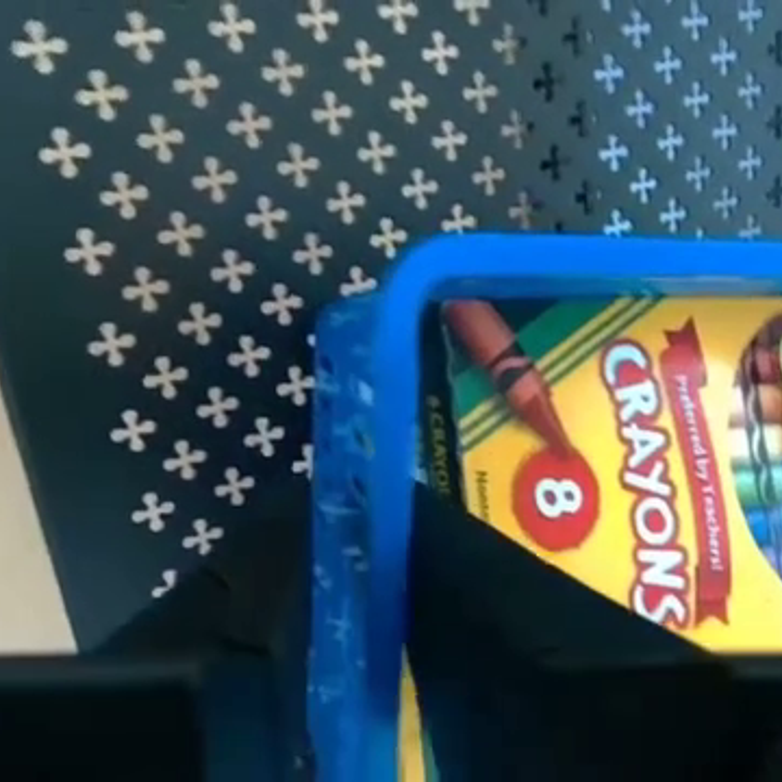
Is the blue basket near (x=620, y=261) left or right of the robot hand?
right
